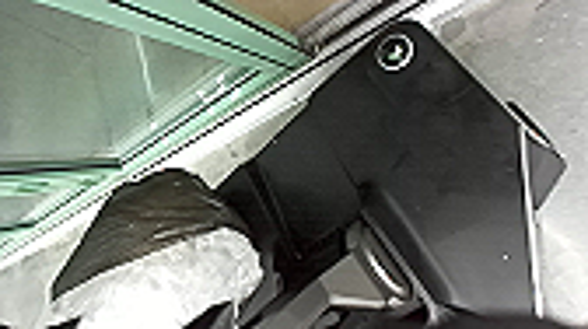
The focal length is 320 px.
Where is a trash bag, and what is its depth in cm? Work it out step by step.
Pixel: (162, 260)
Edges: (78, 250), (253, 250)
Size in pixels = 253 - 78 = 175 px
True size ≈ 23.2 cm
Depth = focal length * true size / size in pixels = 320 * 23.2 / 175 = 42.4 cm
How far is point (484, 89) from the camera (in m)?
0.43
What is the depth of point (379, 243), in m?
0.47
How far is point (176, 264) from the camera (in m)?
0.41
